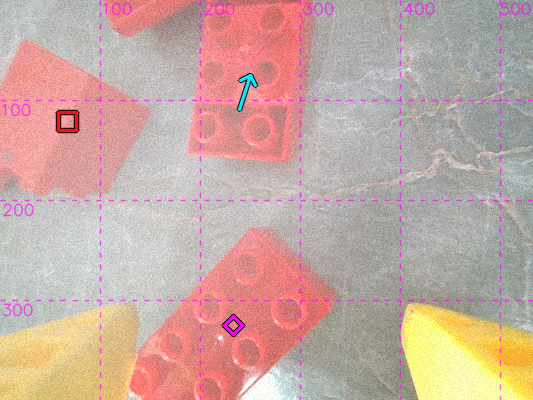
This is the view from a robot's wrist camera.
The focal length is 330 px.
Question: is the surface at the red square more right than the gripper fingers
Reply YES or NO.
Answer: NO

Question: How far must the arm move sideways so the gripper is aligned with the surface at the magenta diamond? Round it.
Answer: Close to 1cm left.

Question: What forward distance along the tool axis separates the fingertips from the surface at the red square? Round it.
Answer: Roughly 3cm.

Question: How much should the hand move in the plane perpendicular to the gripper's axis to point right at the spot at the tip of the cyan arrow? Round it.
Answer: 1cm left and 6cm up, roughly.

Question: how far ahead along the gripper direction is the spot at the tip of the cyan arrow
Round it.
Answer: 3cm ahead.

